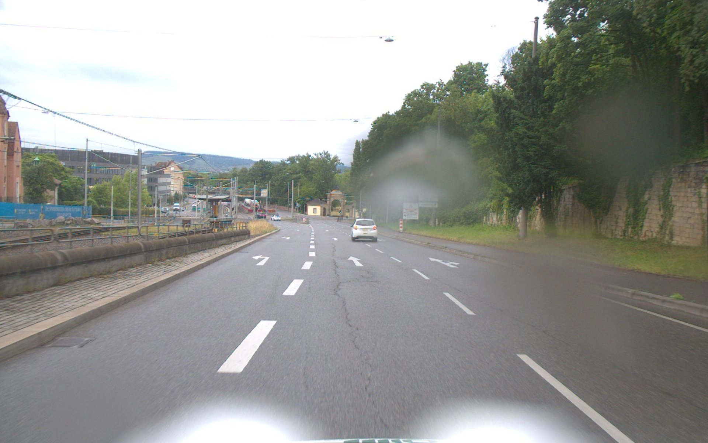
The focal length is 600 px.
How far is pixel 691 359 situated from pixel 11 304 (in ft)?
29.8

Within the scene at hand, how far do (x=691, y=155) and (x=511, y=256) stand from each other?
26.2 ft

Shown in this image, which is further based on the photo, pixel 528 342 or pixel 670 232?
pixel 670 232

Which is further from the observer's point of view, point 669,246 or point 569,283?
point 669,246

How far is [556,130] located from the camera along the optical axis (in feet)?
85.7

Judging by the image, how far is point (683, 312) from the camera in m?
10.1

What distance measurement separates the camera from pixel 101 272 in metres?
12.9

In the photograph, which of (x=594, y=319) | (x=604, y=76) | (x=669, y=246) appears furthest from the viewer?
(x=604, y=76)

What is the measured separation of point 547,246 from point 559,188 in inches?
399

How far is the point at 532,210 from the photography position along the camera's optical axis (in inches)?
1506

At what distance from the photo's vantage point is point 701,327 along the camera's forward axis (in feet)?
28.5

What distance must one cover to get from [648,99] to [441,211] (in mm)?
33705

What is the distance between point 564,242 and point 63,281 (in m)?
21.7

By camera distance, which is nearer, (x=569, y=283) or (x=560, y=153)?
(x=569, y=283)

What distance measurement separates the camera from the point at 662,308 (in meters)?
10.3

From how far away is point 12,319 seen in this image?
7631mm

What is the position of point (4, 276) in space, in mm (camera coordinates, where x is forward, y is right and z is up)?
(9274, -5526, -874)

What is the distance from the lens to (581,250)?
23.0 m

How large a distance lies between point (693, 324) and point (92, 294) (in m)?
9.60

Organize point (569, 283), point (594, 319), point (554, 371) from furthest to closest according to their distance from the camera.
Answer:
point (569, 283), point (594, 319), point (554, 371)

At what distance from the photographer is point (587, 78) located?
2591 cm

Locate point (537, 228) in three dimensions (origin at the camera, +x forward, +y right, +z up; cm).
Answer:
(3674, 1095, -64)

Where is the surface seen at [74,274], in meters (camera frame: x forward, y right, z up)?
(11.74, -5.62, -1.05)
